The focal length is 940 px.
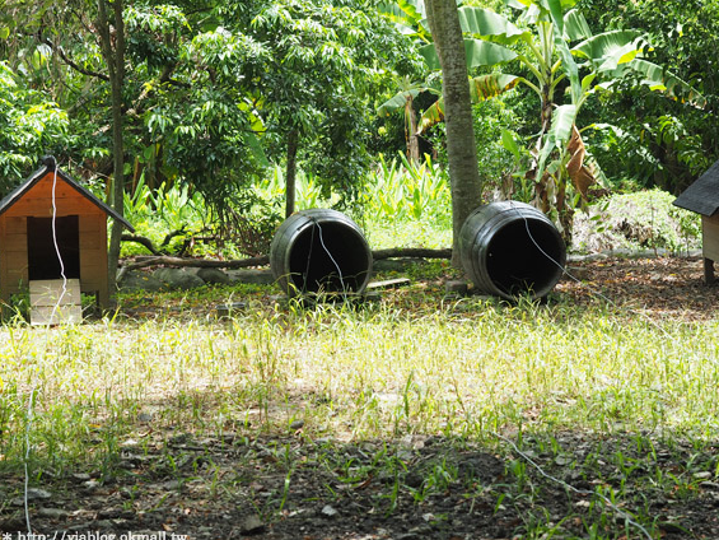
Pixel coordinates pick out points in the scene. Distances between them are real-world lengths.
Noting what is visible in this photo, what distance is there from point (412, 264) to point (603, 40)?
196 inches

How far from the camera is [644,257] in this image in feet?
35.9

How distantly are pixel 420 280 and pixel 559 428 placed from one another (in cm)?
502

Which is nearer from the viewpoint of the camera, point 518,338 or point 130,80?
point 518,338

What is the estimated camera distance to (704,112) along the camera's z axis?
11.5 meters

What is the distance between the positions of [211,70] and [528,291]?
4709 mm

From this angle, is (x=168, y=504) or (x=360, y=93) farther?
(x=360, y=93)

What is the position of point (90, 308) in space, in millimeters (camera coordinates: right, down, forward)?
(-2293, 334, 8127)

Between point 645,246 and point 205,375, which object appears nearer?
point 205,375

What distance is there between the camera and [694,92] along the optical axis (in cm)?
1192

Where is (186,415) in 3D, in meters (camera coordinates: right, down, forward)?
(-0.88, 0.74, 4.78)

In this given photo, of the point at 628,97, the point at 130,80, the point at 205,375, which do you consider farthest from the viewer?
the point at 628,97

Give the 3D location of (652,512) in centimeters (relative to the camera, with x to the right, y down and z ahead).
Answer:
(111, 92, 349)

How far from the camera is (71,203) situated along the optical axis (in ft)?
25.8

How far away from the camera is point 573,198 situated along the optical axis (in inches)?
462

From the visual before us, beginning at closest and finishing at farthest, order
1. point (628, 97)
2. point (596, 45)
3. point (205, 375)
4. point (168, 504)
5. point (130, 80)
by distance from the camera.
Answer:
1. point (168, 504)
2. point (205, 375)
3. point (130, 80)
4. point (596, 45)
5. point (628, 97)

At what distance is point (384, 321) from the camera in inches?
263

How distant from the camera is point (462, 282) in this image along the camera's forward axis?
8.35m

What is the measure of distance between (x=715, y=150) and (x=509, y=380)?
23.8 feet

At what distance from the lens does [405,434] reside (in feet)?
14.6

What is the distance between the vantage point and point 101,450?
4.25 metres

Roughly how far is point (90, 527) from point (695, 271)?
25.1 feet

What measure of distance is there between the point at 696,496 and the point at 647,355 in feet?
6.62
